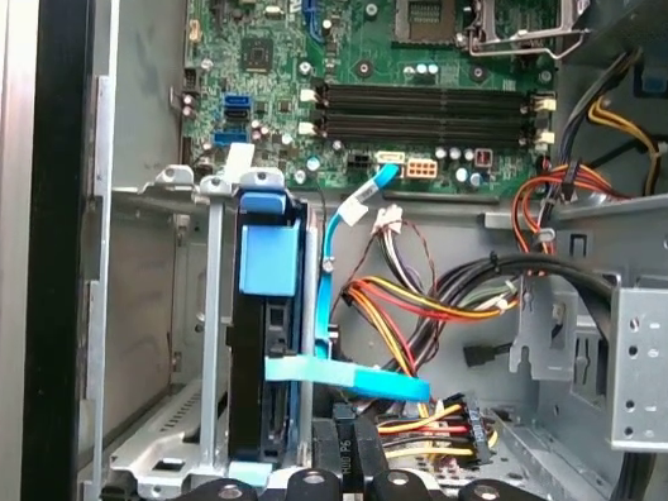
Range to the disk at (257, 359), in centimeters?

about 19.6cm

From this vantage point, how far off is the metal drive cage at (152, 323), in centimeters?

about 30.0cm

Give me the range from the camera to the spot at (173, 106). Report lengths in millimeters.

about 318mm

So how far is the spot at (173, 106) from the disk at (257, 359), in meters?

about 0.196m

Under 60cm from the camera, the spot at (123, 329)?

yes

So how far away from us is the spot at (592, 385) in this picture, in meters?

about 0.334m

